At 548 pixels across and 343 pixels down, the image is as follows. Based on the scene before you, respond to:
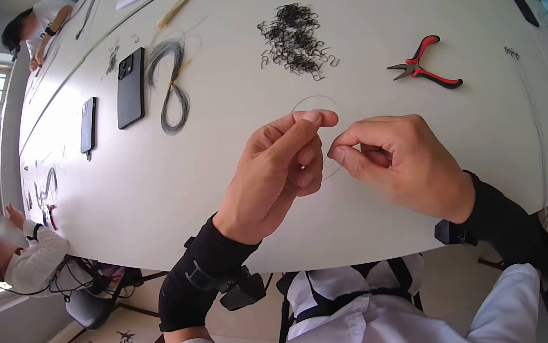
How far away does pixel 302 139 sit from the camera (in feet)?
0.614

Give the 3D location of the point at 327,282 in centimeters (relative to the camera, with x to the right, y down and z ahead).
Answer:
(11.4, 23.6, 42.2)

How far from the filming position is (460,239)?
182mm

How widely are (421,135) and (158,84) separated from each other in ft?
1.300

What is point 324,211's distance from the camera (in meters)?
0.294

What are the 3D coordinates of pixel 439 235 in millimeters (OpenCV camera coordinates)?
(207, 76, 212)

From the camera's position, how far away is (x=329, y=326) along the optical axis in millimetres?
267

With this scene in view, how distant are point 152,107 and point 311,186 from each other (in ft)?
1.028

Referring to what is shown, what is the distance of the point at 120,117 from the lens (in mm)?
352

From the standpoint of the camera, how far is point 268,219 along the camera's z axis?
0.668ft

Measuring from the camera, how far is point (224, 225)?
0.193m

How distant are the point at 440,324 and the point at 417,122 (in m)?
0.283

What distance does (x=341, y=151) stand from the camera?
0.627 ft

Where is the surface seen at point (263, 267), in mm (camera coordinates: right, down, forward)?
(-16, 140, 305)

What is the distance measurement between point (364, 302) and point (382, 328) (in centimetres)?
10.9

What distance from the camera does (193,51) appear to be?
0.650 m

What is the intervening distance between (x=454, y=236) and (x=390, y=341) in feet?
0.504
